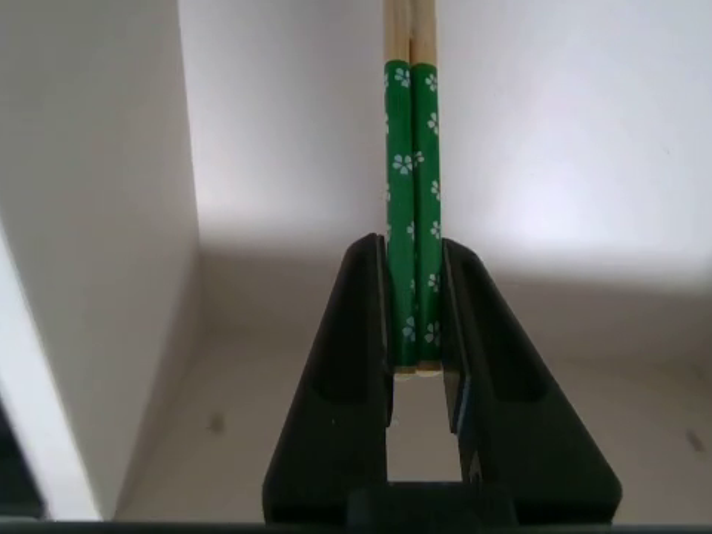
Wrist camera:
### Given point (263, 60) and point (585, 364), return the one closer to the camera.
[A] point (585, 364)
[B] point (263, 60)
[B] point (263, 60)

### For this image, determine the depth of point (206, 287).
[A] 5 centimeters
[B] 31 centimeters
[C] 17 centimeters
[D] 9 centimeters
[B] 31 centimeters

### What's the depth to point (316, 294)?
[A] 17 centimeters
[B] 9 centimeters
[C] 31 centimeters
[C] 31 centimeters

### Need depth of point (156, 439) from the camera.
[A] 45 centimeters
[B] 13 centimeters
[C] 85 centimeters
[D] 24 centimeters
[D] 24 centimeters

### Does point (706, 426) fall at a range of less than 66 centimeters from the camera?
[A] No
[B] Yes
[B] Yes

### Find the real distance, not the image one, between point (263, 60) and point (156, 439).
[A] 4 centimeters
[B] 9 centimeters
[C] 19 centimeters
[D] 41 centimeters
[C] 19 centimeters

